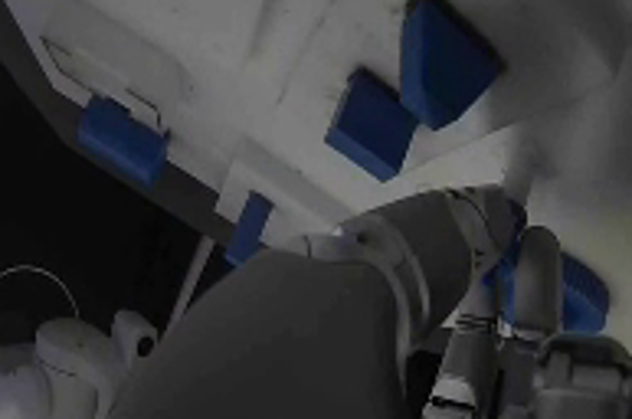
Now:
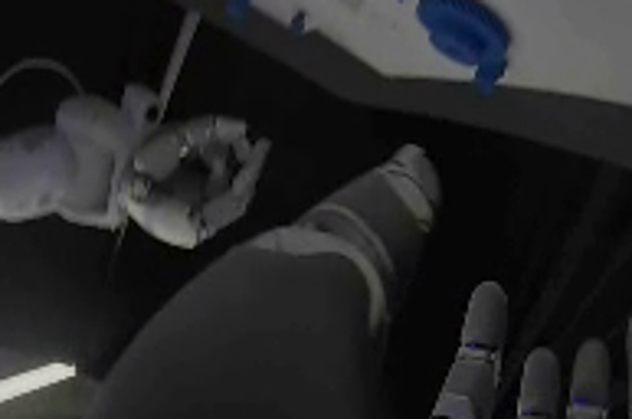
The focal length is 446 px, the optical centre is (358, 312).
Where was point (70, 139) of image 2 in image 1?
[47, 367]
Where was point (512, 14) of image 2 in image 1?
[623, 282]
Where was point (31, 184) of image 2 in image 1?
[0, 413]
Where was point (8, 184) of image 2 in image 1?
out of view
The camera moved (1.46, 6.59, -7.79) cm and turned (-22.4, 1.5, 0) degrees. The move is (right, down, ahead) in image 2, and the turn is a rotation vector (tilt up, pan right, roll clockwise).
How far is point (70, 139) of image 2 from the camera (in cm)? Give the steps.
In image 1: (47, 367)
Lens distortion: too large to triangulate
Estimated depth: about 42.5 cm
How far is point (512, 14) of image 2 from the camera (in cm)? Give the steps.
In image 1: (623, 282)
Lens distortion: too large to triangulate
Estimated depth: about 22.5 cm
